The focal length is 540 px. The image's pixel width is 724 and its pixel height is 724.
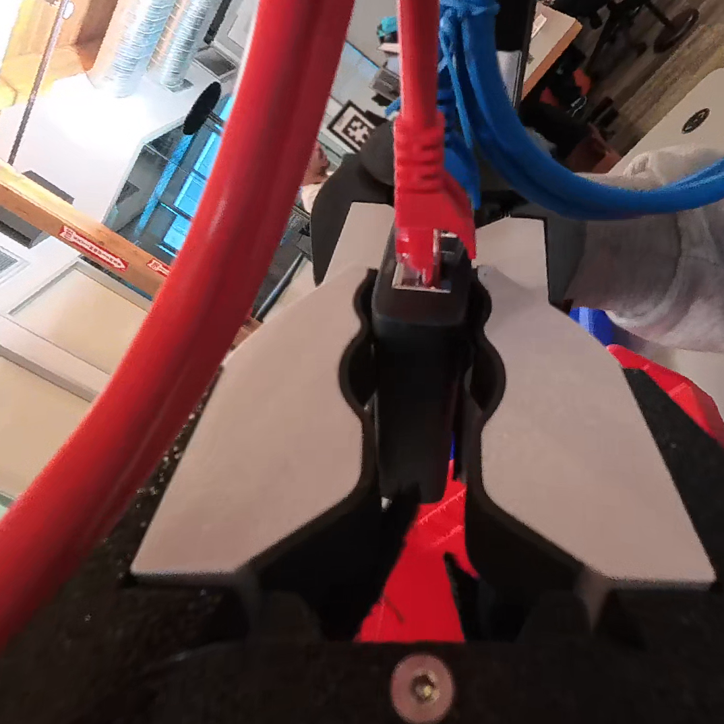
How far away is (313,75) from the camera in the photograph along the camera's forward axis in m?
0.06

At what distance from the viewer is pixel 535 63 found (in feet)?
5.26

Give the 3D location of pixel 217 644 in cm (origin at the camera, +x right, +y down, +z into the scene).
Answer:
(-1.5, 3.0, 6.5)

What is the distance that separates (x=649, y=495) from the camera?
7.0 cm

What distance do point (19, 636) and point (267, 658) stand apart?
0.03m

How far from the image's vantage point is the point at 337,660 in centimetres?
5.5

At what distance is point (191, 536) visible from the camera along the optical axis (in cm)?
7.2

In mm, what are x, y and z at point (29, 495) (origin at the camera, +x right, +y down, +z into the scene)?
(-32, 13, 60)

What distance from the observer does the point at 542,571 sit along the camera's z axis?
6.8cm

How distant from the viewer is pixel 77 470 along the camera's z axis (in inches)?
2.35

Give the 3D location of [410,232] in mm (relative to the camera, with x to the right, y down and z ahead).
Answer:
(10, -24, 98)

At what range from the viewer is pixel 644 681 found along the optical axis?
51 mm

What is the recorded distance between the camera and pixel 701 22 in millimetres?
2292
